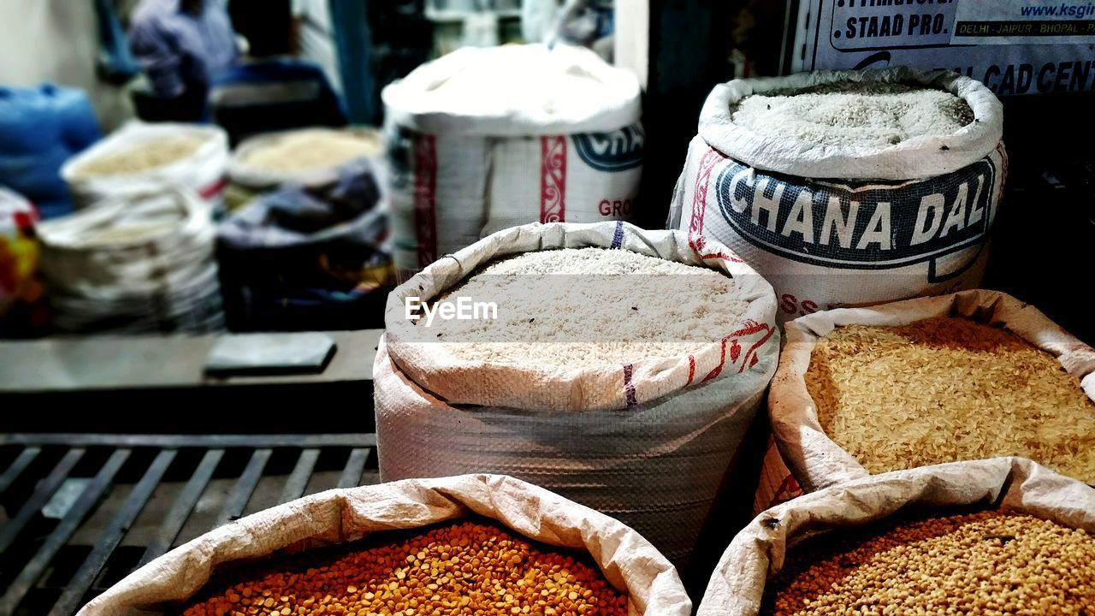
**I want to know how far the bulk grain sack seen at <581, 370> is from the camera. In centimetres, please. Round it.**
The depth is 112 cm.

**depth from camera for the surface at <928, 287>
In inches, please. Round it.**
I'd estimate 54 in.

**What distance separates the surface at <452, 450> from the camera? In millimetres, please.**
The camera is 1194 mm from the surface at <452, 450>.

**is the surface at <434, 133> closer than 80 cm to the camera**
no

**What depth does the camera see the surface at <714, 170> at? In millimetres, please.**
1361 mm from the camera.

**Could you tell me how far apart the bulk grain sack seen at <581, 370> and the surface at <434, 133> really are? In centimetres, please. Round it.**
roughly 54 cm

